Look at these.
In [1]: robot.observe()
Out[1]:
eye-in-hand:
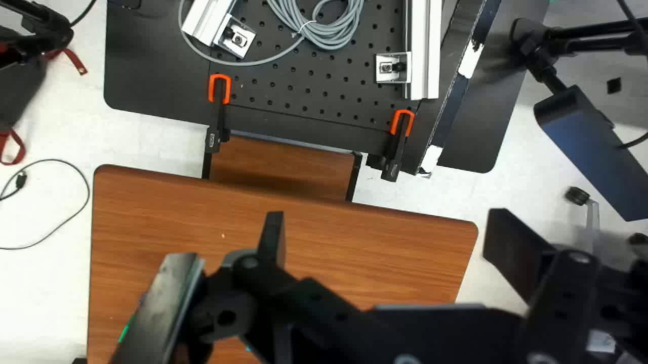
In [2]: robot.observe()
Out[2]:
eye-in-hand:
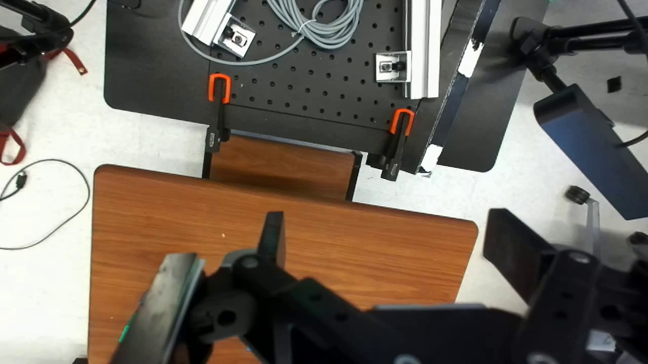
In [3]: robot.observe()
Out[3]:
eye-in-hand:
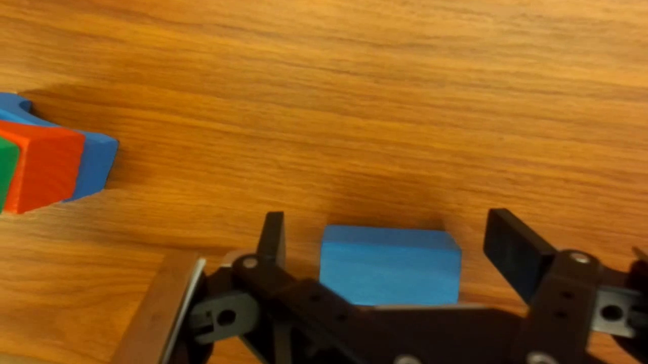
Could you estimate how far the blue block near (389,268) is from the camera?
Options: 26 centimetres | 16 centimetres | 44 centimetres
16 centimetres
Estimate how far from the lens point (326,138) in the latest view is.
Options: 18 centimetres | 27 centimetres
18 centimetres
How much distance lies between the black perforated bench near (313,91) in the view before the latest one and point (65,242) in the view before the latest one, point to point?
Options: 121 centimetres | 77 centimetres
121 centimetres
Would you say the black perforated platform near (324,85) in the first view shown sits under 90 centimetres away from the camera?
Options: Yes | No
Yes
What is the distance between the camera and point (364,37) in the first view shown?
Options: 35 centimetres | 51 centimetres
51 centimetres
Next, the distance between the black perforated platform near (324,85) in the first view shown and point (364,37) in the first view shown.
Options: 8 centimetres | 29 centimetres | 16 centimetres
8 centimetres
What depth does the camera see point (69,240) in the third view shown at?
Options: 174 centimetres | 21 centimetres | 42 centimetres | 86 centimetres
21 centimetres
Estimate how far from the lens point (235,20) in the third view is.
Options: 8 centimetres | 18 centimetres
18 centimetres
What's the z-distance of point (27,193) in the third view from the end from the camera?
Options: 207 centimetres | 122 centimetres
122 centimetres
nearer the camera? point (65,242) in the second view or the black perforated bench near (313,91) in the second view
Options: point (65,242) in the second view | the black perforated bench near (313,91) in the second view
the black perforated bench near (313,91) in the second view
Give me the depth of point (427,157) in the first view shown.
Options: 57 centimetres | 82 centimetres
57 centimetres
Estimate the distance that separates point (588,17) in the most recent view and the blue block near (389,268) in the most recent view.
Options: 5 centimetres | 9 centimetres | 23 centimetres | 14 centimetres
14 centimetres
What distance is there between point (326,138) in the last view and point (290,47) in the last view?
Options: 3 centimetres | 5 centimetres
5 centimetres
